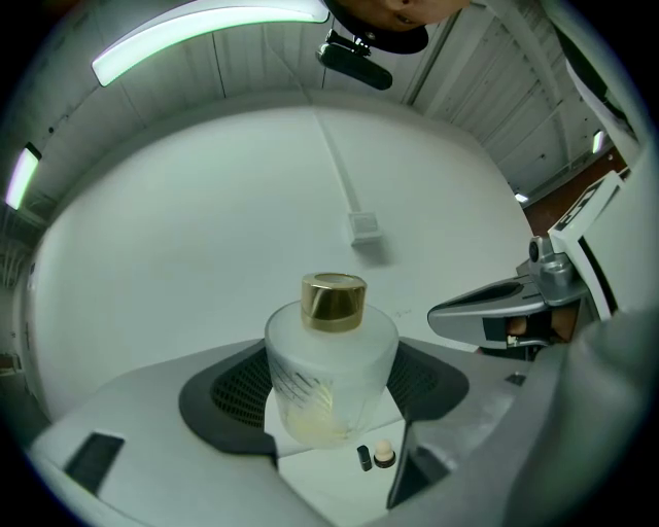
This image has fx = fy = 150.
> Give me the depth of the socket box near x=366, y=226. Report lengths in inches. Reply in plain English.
The socket box near x=366, y=226 is at a depth of 16.4 in.
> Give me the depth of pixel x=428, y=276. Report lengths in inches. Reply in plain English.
Pixel x=428, y=276 is at a depth of 18.2 in.
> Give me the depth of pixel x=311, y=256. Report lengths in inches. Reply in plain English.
Pixel x=311, y=256 is at a depth of 16.4 in.
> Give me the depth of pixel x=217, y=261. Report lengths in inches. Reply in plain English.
Pixel x=217, y=261 is at a depth of 14.5 in.
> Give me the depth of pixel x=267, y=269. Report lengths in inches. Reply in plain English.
Pixel x=267, y=269 is at a depth of 15.2 in.
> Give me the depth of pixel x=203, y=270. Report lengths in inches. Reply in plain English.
Pixel x=203, y=270 is at a depth of 14.0 in.
